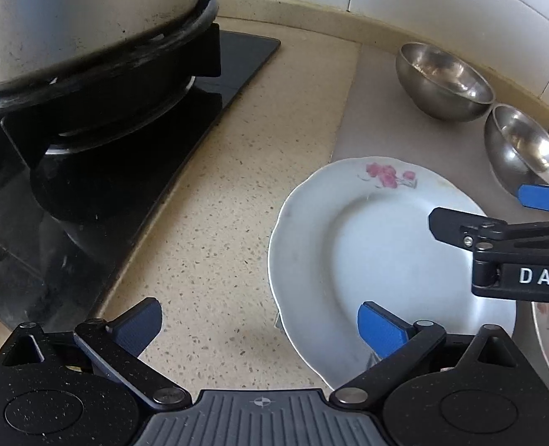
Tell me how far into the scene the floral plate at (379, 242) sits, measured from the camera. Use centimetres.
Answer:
From the lens, the floral plate at (379, 242) is about 19.5 centimeters away.
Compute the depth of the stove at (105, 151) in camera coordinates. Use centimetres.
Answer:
The z-distance from the camera to the stove at (105, 151) is 21.5 centimeters.
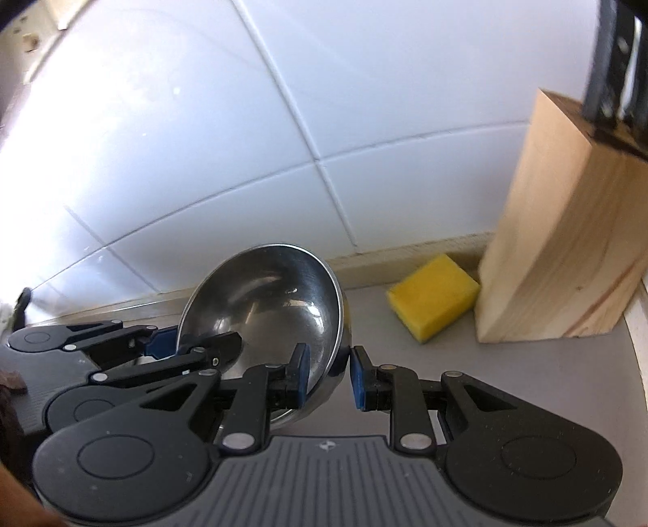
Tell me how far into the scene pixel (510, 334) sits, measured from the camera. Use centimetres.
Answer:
From the lens, pixel (510, 334) is about 25.9 centimeters away.
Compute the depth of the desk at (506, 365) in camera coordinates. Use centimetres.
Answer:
The z-distance from the camera to the desk at (506, 365) is 25.4 centimeters.
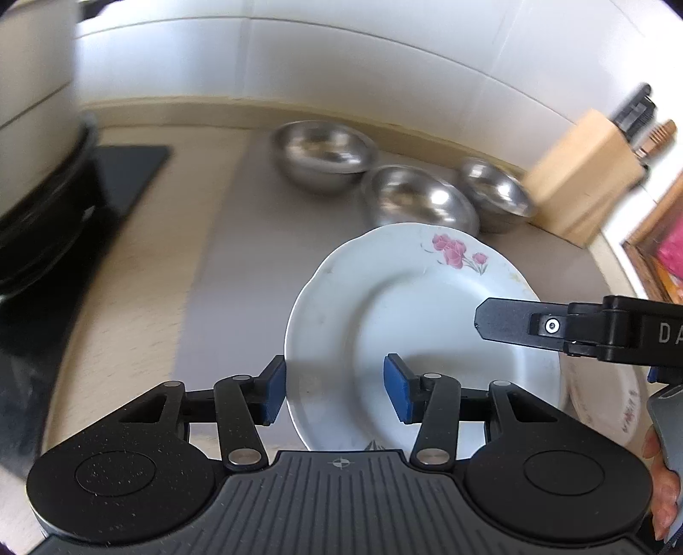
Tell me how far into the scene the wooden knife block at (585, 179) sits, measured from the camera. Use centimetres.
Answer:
From the lens, the wooden knife block at (585, 179) is about 33.6 centimeters away.
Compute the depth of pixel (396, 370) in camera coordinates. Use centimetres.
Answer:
The z-distance from the camera to pixel (396, 370) is 12.7 centimeters.
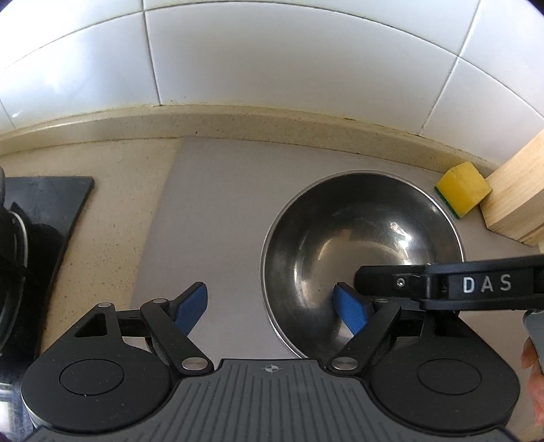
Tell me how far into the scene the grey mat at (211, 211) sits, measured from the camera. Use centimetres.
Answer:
From the lens, the grey mat at (211, 211) is about 23.6 centimeters away.
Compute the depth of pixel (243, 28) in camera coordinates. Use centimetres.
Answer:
The z-distance from the camera to pixel (243, 28) is 17.9 centimeters.
